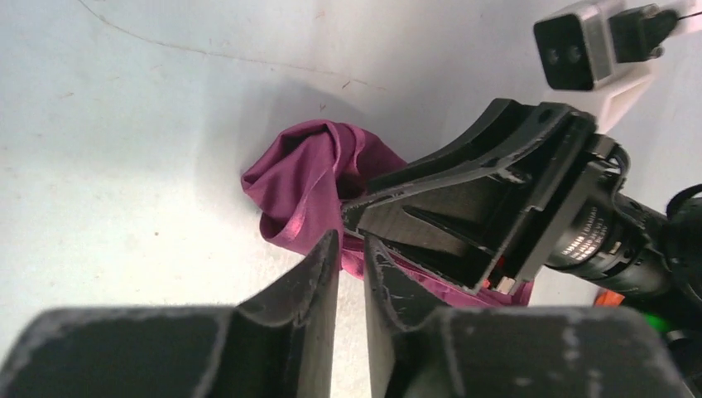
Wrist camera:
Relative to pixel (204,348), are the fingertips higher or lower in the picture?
higher
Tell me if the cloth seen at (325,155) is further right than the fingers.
no
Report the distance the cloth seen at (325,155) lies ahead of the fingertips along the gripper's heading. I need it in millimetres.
roughly 53mm
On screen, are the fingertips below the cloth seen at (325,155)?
yes
